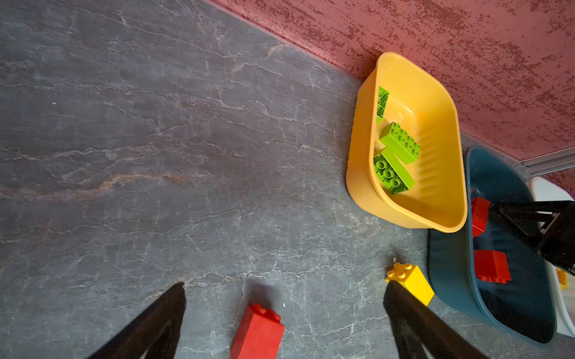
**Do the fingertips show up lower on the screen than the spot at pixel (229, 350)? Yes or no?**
no

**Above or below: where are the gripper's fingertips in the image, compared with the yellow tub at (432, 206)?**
below

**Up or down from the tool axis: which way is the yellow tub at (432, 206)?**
down

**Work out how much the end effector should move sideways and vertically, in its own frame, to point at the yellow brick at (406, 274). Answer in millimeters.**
right 154 mm; down 127 mm

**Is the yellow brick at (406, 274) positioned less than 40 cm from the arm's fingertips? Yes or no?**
yes

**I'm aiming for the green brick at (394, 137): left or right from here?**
right

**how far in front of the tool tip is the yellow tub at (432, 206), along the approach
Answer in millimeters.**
199 mm

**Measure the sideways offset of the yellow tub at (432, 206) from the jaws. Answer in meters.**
right 0.232 m

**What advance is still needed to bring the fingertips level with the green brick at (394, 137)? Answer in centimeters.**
25.6 cm

